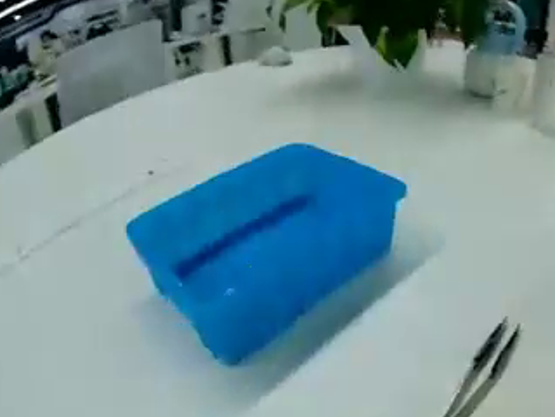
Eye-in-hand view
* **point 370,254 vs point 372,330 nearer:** Point 372,330
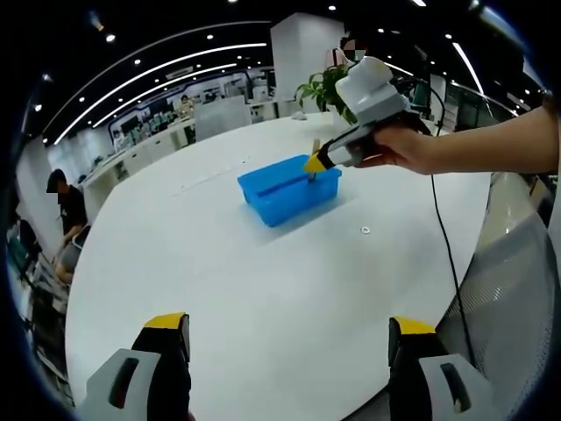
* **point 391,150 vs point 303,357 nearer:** Point 303,357
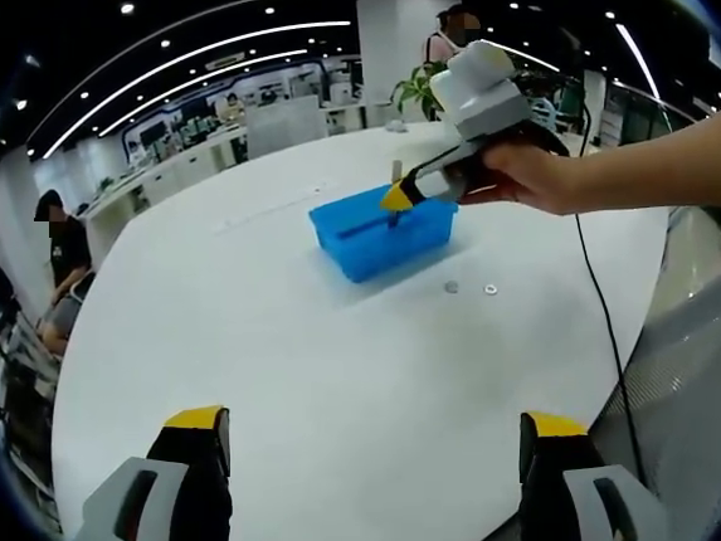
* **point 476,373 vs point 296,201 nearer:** Point 476,373
